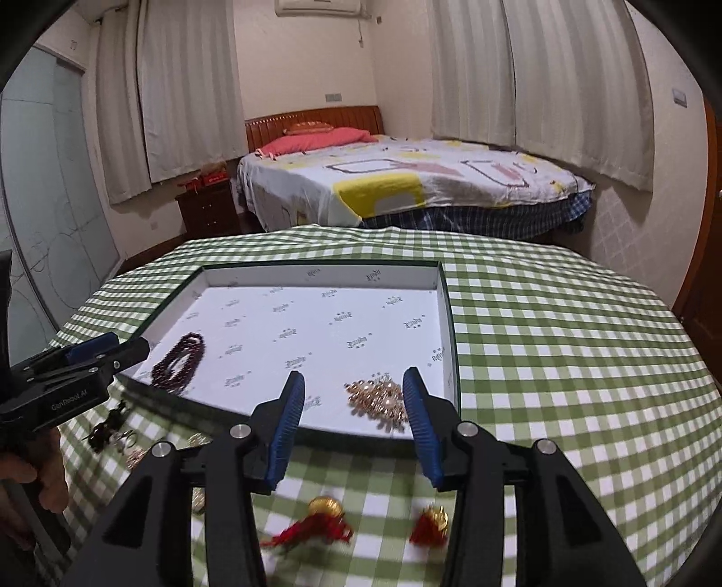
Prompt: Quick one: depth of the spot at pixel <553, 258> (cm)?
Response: 39.4 centimetres

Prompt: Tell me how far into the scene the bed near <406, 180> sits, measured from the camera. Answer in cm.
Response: 58.1 centimetres

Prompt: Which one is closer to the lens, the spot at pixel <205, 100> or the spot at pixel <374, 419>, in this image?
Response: The spot at pixel <374, 419>

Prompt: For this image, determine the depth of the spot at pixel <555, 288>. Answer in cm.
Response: 29.9 centimetres

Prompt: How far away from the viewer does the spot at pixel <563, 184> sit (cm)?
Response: 87.1 centimetres

